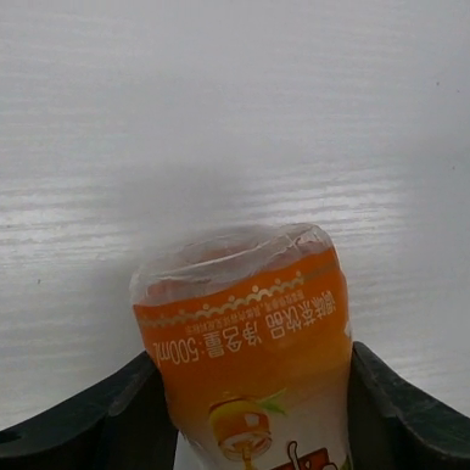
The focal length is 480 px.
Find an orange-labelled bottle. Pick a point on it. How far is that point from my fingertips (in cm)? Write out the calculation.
Where the fingertips would meet: pixel (266, 348), depth ≈ 14.9 cm
Orange-labelled bottle: pixel (245, 351), depth ≈ 11.4 cm
Forward = object depth - fingertip depth = 11.4 - 14.9 = -3.5 cm
Right of the fingertips ≈ -0.4 cm
Down from the fingertips ≈ -0.3 cm
Distance = √(forward² + right² + down²) = √((-3.5)² + (-0.4)² + (-0.3)²) = 3.5 cm
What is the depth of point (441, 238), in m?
0.18
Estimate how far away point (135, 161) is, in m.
0.15
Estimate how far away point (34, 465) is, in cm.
6.0
